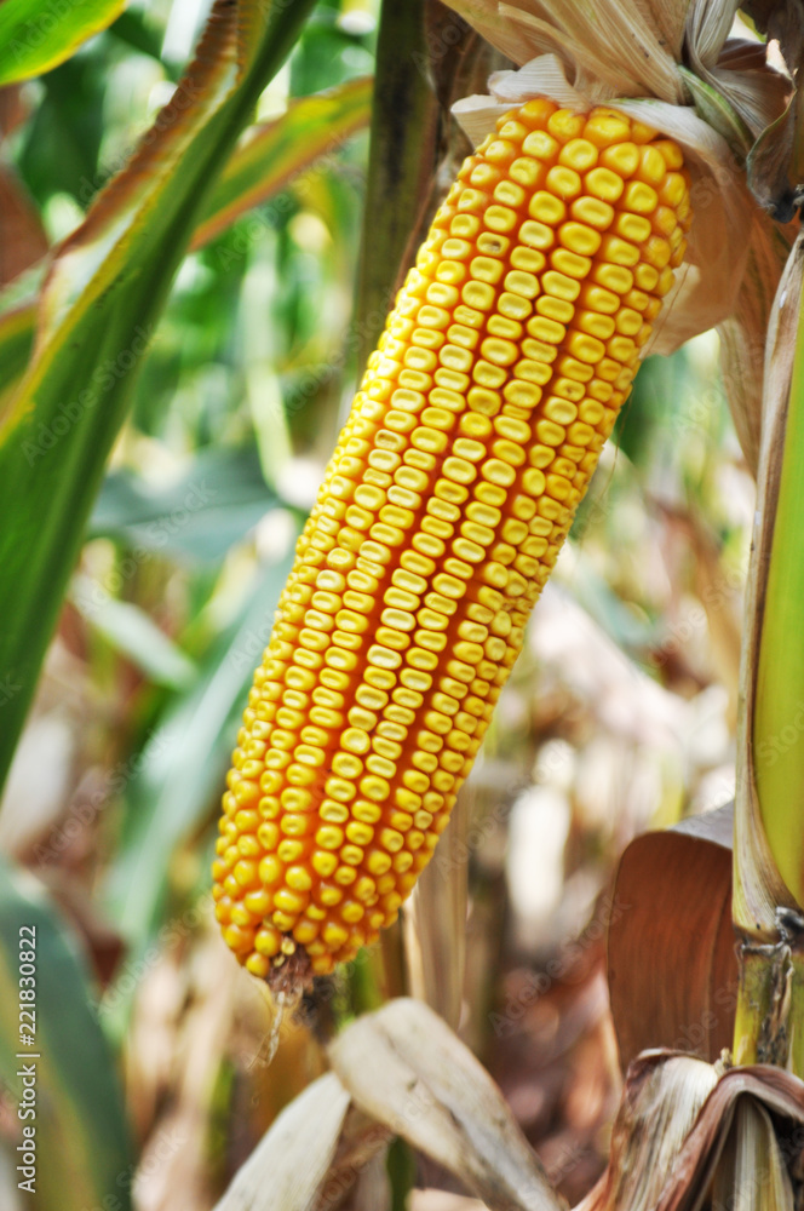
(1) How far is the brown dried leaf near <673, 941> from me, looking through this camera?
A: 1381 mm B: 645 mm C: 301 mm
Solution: C: 301 mm
